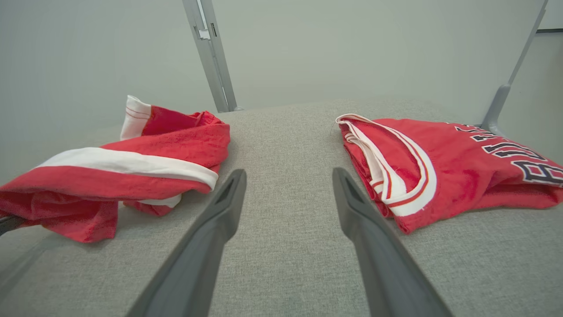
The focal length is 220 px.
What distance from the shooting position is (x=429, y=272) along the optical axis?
0.168 meters

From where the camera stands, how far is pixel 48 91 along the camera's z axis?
61.6cm

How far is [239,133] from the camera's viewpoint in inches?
13.68

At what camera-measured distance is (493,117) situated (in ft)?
2.363

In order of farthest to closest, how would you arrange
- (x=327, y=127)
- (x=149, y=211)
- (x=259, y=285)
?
1. (x=327, y=127)
2. (x=149, y=211)
3. (x=259, y=285)

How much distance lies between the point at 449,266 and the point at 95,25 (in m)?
0.792

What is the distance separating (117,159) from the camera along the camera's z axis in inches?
7.60

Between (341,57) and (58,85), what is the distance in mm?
819

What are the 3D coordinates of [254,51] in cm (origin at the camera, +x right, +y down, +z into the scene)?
(-6.7, -27.2, 55.3)

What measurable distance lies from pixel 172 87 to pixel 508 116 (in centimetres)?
109.7

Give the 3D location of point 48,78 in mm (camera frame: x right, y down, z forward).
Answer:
(-675, -229, 592)

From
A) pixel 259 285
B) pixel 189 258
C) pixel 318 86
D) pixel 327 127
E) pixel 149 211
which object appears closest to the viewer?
pixel 189 258

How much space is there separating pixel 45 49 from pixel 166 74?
0.330 meters

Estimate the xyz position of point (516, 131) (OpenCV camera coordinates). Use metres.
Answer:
(0.831, -0.092, 0.722)

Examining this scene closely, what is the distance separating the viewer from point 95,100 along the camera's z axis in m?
0.629

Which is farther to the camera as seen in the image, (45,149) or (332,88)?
(332,88)

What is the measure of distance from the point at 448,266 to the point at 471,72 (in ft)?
2.286

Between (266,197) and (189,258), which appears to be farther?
(266,197)

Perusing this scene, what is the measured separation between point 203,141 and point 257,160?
72mm

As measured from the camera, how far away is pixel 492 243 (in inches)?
7.05

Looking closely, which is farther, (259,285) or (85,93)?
(85,93)

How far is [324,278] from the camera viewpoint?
0.171 meters

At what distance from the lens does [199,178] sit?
215 mm
